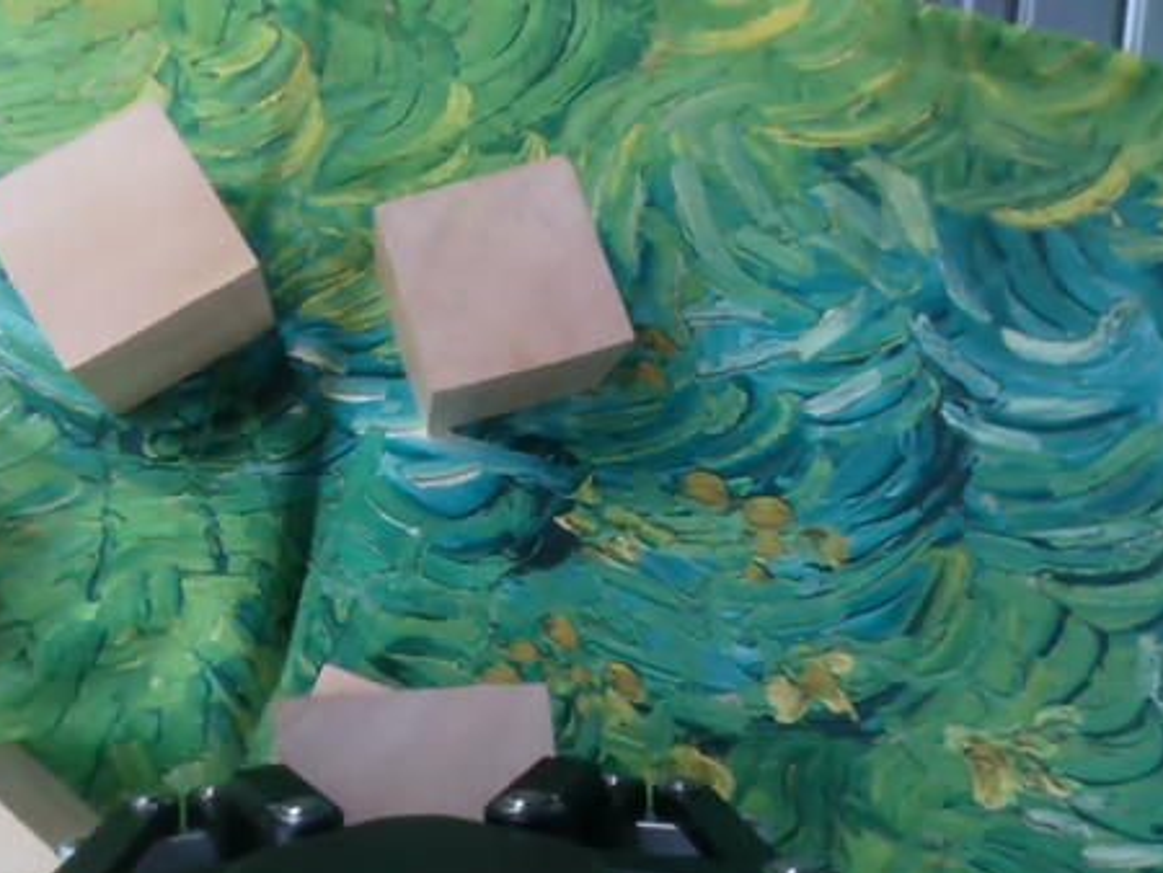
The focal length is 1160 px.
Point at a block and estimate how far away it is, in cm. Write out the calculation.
Location: (112, 236)
Opposite edges: (62, 148), (193, 374)
Size in pixels = sqrt((193 - 62)^2 + (374 - 148)^2) = 261 px
Actual size: about 7.7 cm
Depth = focal length * actual size / size in pixels = 1160 * 7.7 / 261 = 34.2 cm
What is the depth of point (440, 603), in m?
0.366
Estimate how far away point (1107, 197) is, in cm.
40.2
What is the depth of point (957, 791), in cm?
36.4
